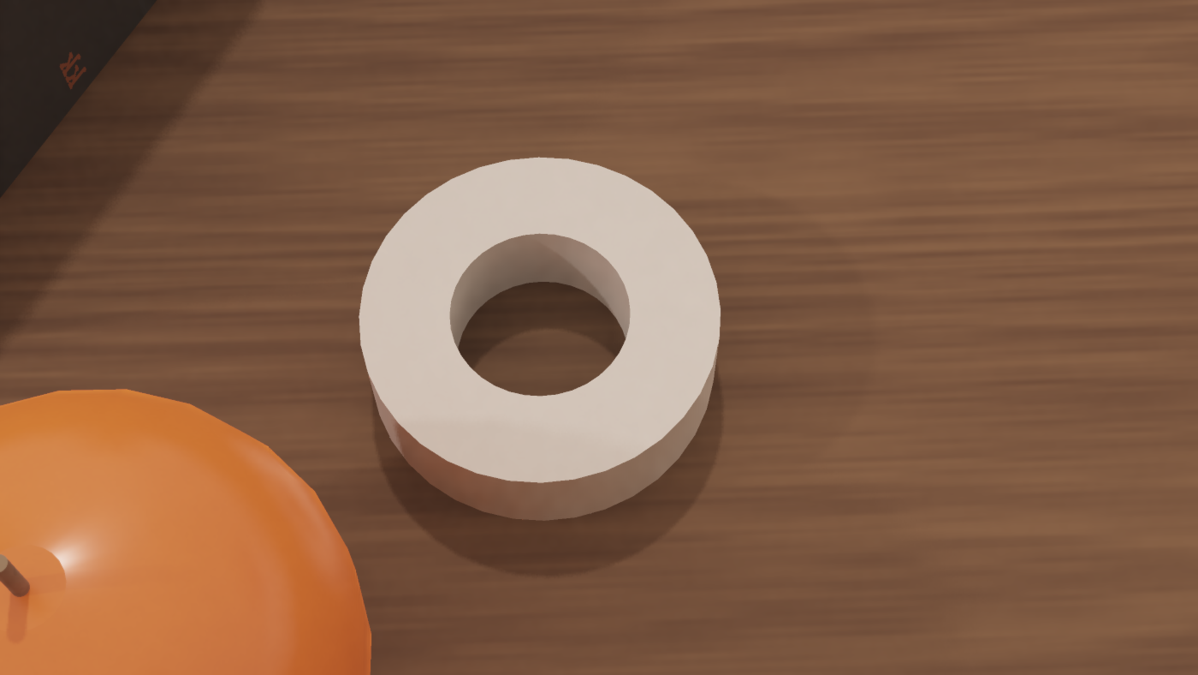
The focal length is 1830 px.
Say the depth of point (1163, 159).
36.0 cm
Tell me how far into the scene point (375, 625) sits, measured from the camera.
31.9 cm
Report the depth value at point (1034, 576).
32.4 cm
What's the distance from my viewpoint to point (667, 307)?
32.5 cm
Judge whether point (838, 255) lies more than 52 cm away from the camera.
Nope
How far is point (1034, 576) from point (838, 255)?
7.1 cm
